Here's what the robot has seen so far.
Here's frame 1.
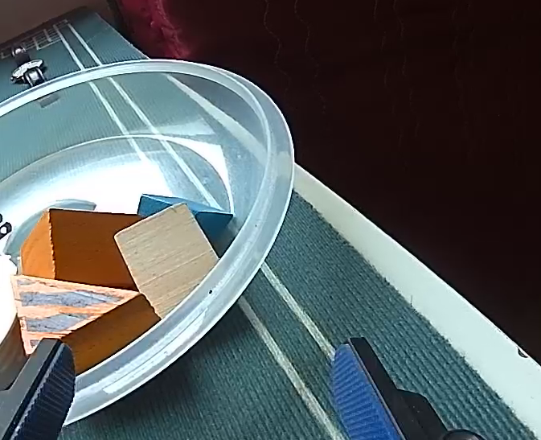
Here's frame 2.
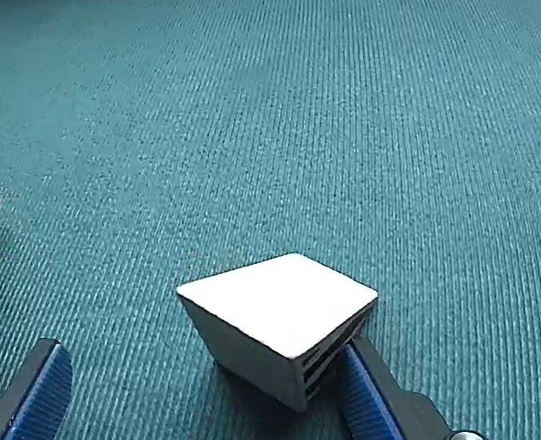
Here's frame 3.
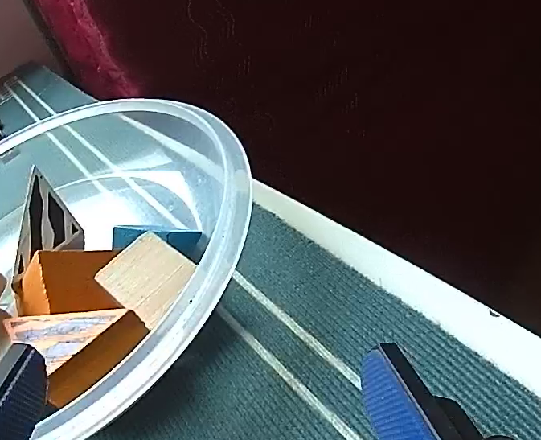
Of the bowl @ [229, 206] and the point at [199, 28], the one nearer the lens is the bowl @ [229, 206].
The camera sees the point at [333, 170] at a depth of 0.499 m.
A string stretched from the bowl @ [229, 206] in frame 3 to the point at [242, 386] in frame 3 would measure 0.065 m.
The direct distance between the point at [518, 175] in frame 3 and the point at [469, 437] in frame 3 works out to 0.836 m.
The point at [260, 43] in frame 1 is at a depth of 0.367 m.
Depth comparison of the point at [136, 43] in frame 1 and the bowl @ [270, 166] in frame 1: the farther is the point at [136, 43] in frame 1.
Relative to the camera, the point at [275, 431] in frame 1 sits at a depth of 0.143 m.
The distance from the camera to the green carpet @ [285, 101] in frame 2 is 0.201 m.
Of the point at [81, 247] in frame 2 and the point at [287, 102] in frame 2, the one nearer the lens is the point at [81, 247] in frame 2.
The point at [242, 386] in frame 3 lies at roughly 0.164 m from the camera.
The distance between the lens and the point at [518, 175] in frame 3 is 0.800 m.
